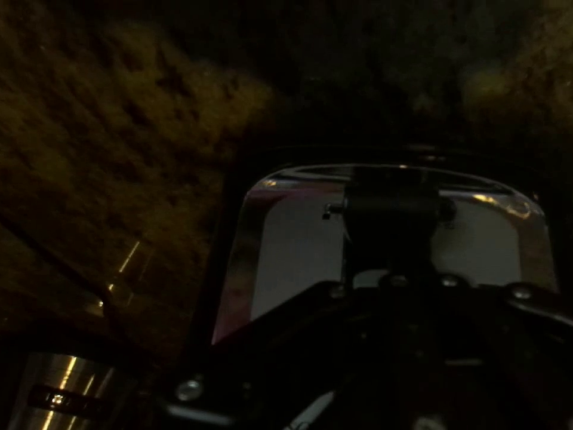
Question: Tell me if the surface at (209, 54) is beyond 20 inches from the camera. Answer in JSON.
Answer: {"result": false}

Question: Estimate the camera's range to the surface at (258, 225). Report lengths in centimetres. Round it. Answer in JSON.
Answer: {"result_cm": 20}

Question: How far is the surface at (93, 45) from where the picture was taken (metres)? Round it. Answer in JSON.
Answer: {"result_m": 0.22}

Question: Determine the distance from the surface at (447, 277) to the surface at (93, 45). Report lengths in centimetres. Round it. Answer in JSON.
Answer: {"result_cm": 19}

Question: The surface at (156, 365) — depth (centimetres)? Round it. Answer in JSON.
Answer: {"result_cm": 57}

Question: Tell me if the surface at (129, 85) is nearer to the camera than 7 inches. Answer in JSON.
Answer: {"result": false}

